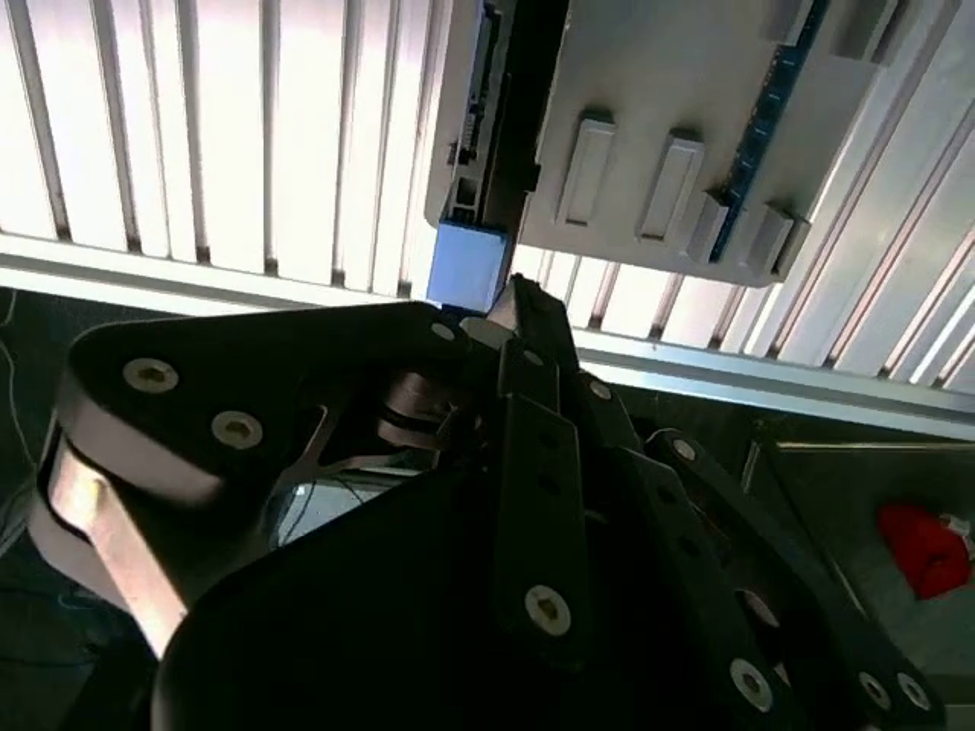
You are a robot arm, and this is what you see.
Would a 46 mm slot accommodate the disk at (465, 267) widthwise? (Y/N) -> Y.
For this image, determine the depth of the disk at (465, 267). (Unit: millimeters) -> Relative to the camera, the disk at (465, 267) sits at a depth of 185 mm.
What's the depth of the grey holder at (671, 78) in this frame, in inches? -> The estimated depth of the grey holder at (671, 78) from the camera is 11.4 in.
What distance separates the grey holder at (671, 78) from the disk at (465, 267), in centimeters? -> Going straight from the grey holder at (671, 78) to the disk at (465, 267) covers 17.8 cm.
